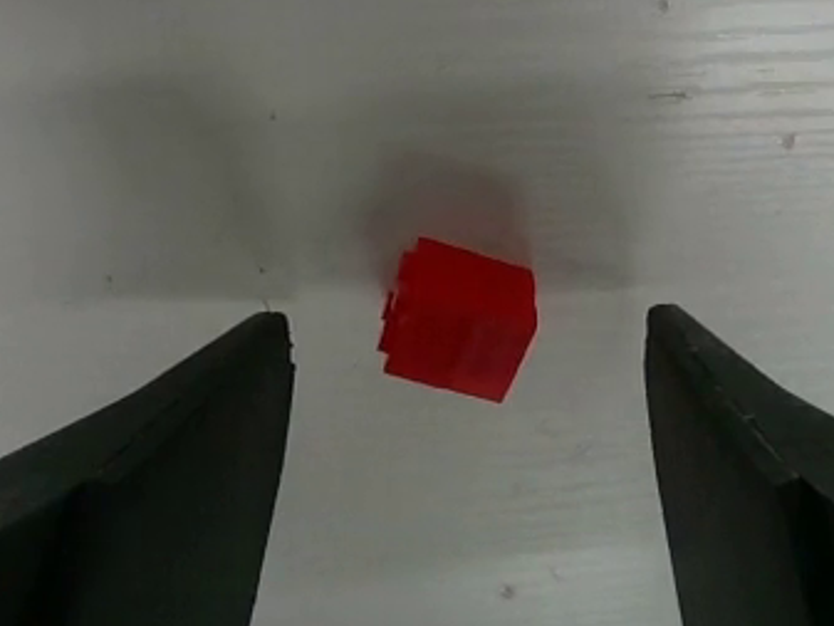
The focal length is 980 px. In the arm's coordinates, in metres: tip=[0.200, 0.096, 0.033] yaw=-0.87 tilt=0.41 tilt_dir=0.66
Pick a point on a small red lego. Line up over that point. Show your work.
Small red lego: at (461, 308)
Spot straight below the gripper: (468, 328)
Error right in the image ≈ 0.000 m
Error up in the image ≈ 0.006 m
Image right, in the arm's axes = (cos(yaw), sin(yaw)) = (cos(-0.87), sin(-0.87)) = (0.645, -0.764)
Image up, in the arm's axes = (-sin(yaw), cos(yaw)) = (0.764, 0.645)
Move = error right × image right + error up × image up = 0.000 × (0.645, -0.764) + 0.006 × (0.764, 0.645) = (0.005, 0.004) m
Goal = tip + move = (0.200, 0.096) + (0.005, 0.004) = (0.205, 0.100) m
Distance to move = √(0.005² + 0.004²) = 0.006 m
Lined up to begin with (within 0.02 m)? 0.006 < 0.02, so yes
